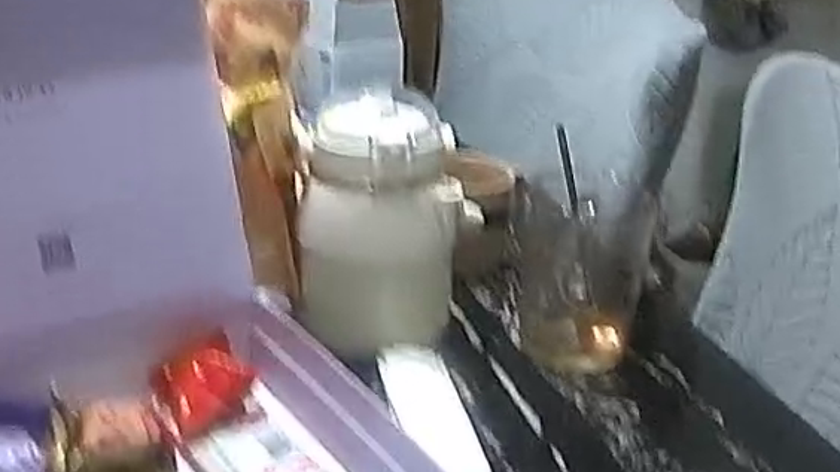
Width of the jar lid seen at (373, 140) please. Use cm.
8.2 centimetres

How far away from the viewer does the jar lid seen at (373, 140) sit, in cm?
49.9 centimetres

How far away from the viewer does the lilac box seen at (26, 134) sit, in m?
0.465 metres

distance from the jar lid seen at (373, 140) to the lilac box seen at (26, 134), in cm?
19.1 centimetres

